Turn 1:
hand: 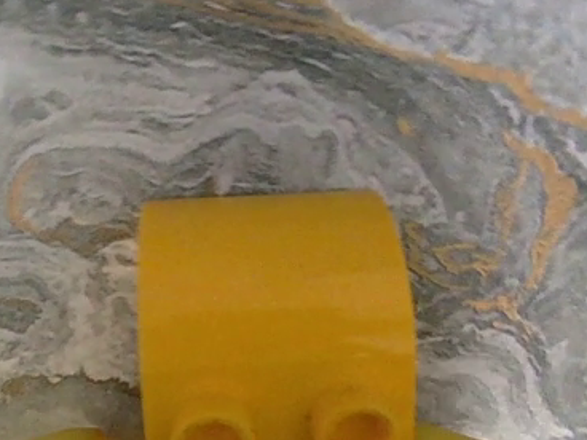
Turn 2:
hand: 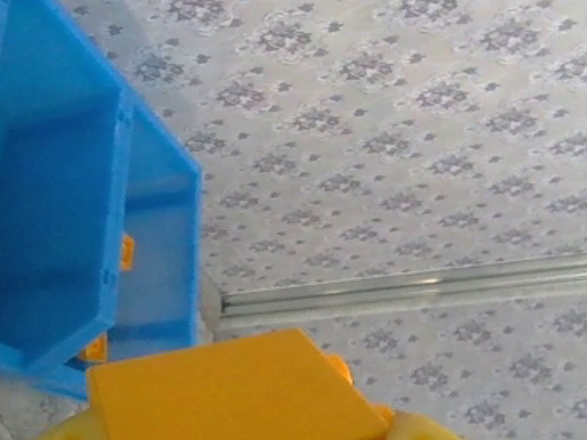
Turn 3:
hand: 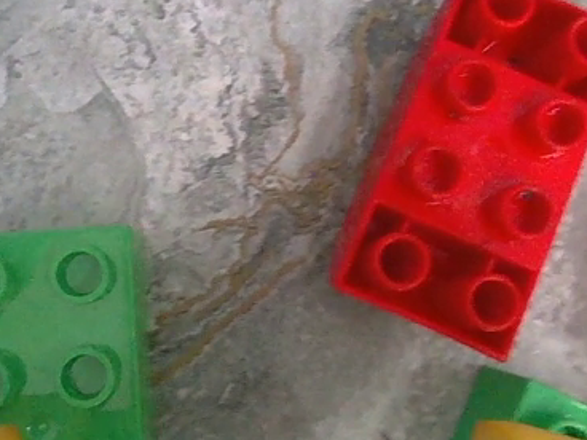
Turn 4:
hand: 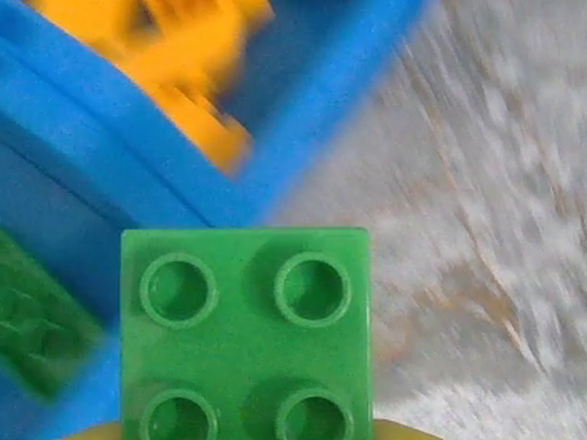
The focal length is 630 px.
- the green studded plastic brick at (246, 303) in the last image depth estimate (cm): 7.5
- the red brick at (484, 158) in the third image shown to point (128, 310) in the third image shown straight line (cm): 6.4
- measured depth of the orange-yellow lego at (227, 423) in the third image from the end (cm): 8.1
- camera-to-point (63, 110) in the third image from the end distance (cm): 49.2
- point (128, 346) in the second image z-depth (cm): 56.6
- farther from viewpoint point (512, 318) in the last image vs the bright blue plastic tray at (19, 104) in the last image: point (512, 318) in the last image
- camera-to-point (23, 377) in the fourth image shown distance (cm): 20.1
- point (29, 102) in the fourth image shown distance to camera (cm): 12.7
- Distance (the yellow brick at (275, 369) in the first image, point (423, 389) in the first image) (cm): 3.4
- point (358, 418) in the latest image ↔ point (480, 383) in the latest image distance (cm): 17.4
